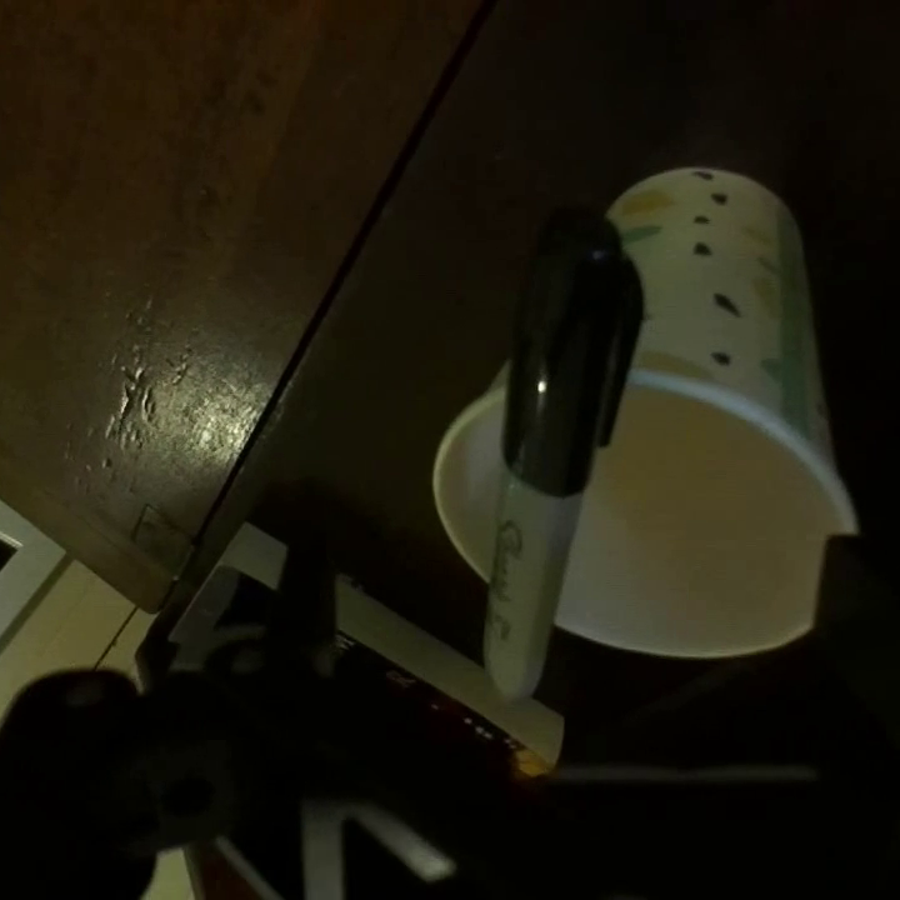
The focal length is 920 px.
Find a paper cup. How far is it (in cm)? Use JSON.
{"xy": [714, 498], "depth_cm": 20.3}
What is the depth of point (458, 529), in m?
0.22
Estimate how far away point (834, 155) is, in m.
0.24
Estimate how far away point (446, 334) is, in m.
0.33
